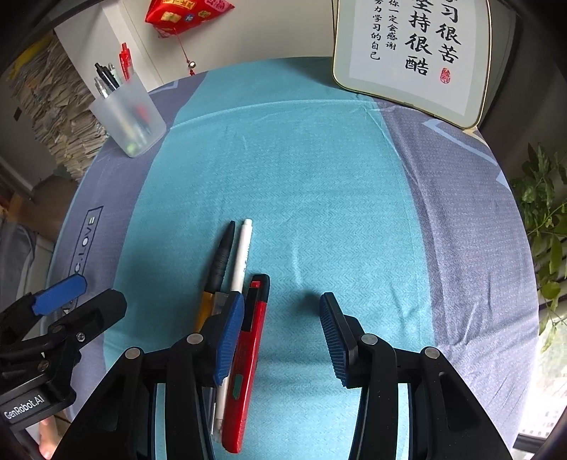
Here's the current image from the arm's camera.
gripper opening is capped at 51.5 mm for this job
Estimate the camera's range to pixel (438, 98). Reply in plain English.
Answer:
The distance from the camera to pixel (438, 98) comes out to 16.4 centimetres.
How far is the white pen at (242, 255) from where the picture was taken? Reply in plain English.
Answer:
Relative to the camera, the white pen at (242, 255) sits at a depth of 14.1 centimetres.
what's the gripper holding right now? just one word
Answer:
nothing
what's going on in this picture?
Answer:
a robot gripper is open above a cloth-covered table with a few pens and a cutter lying on it, and a pen cup and a sign with chinese writing near the far edge.
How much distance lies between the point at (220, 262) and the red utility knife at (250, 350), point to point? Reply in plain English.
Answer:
The point at (220, 262) and the red utility knife at (250, 350) are 6.0 centimetres apart.
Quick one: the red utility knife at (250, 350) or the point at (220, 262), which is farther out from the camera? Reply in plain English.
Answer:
Of the two, the point at (220, 262) and the red utility knife at (250, 350), the farther is the point at (220, 262).
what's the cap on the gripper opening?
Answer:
51.5 mm
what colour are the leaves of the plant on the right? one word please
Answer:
green
